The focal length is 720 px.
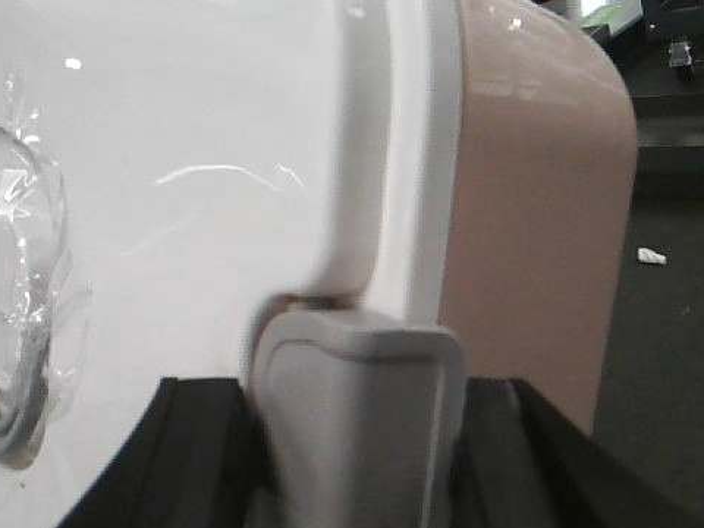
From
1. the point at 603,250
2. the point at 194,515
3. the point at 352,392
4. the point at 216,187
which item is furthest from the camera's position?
the point at 603,250

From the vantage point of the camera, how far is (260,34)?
0.137 m

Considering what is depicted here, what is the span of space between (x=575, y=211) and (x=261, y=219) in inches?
3.10

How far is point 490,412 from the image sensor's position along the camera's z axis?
0.332 feet

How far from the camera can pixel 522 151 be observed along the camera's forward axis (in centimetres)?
14.5

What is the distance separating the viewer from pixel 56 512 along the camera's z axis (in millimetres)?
218

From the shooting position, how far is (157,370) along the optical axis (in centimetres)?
16.8

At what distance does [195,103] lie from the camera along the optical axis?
14.9 cm

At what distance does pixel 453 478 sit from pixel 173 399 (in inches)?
1.58

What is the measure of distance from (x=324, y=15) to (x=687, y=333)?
756mm

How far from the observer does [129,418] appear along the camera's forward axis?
0.185 m

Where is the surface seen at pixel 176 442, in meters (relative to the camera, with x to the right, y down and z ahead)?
(-0.022, 0.022, 0.091)

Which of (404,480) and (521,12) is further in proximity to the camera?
(521,12)

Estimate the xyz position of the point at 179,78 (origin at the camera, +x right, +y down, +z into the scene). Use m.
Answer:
(-0.037, -0.040, 0.152)

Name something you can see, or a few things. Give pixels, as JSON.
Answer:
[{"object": "small white scrap", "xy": [650, 257]}]

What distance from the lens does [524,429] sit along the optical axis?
9.9 centimetres

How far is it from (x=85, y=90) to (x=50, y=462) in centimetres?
11.5

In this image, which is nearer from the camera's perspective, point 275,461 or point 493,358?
point 275,461
